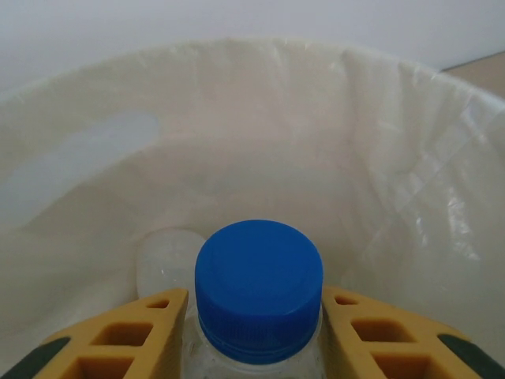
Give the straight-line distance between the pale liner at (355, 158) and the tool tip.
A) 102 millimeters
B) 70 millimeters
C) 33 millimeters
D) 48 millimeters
A
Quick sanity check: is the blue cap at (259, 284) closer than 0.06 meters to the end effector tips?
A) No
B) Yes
B
